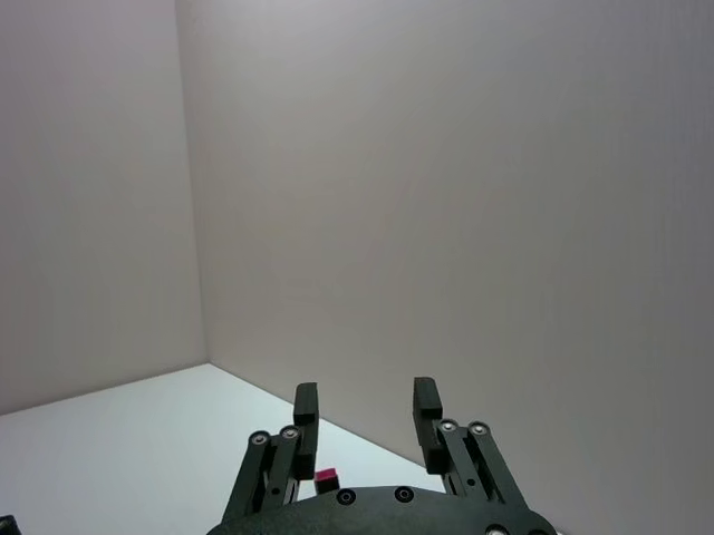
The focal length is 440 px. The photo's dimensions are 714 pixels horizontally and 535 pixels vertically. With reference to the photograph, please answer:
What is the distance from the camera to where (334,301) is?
60.7cm

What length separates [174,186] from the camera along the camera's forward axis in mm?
855

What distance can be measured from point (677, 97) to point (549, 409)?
0.27 meters

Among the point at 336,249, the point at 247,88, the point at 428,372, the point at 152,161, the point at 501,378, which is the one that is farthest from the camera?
the point at 152,161

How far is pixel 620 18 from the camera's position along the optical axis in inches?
12.40

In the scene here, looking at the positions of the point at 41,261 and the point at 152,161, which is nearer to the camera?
the point at 41,261

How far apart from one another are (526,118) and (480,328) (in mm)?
203

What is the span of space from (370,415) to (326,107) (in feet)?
1.34

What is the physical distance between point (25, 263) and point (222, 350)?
37.0 centimetres

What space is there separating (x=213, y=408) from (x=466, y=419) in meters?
0.42

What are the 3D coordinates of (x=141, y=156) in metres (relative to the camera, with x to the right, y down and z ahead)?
(-0.396, -0.208, 0.812)

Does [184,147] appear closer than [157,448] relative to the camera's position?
No

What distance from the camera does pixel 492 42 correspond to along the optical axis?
38.9 centimetres

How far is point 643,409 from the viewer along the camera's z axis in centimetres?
34.4

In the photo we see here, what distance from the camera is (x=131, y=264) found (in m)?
0.81

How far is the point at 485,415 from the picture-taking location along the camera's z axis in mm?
454

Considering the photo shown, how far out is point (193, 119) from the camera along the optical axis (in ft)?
2.72

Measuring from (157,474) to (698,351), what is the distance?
574 mm

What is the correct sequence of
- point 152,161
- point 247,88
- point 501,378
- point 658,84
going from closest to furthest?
point 658,84
point 501,378
point 247,88
point 152,161

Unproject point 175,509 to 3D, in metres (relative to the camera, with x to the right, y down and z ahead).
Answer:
(-0.194, 0.263, 0.472)

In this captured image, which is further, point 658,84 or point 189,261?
point 189,261

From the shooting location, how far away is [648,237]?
32.4cm

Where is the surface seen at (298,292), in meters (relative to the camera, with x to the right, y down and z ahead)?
(-0.084, 0.037, 0.664)
